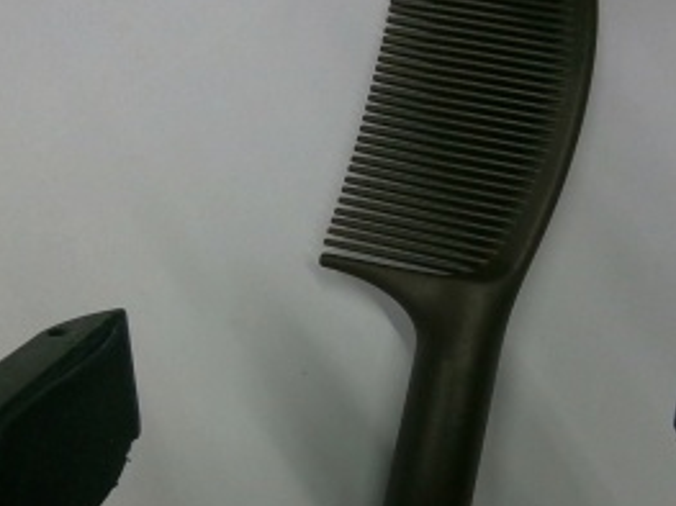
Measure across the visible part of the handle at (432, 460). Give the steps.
Physical size ≈ 1.8 cm
Endpoints: (396, 453), (477, 469)
Size in the image = √((477 - 396)² + (469 - 453)²) = 83 px
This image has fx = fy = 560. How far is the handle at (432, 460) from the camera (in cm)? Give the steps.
Distance from the camera = focal length × physical size / size in the image = 560 × 1.8 / 83 = 12.1 cm
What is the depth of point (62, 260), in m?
0.139
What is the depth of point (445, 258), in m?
0.128
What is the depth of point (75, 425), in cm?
6.9
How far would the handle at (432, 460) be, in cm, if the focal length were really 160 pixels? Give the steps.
Distance from the camera = focal length × physical size / size in the image = 160 × 1.8 / 83 = 3.5 cm
